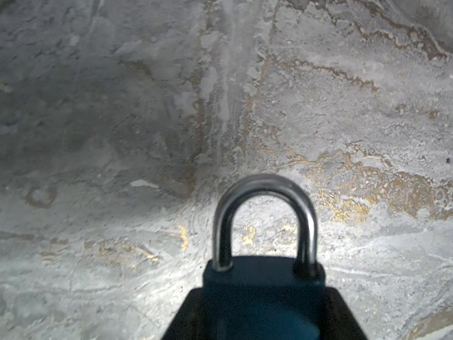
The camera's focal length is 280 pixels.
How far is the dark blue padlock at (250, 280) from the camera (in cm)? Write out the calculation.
Physical size ≈ 3.6 cm
Endpoints: (203, 279), (324, 283)
Size in pixels = √((324 − 203)² + (283 − 279)²) = 121 px
Distance = focal length × physical size ÷ size in pixels = 280 × 3.6 ÷ 121 = 8.3 cm
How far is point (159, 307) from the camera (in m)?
0.163
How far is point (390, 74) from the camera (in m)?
0.182
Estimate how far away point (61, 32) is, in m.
0.145
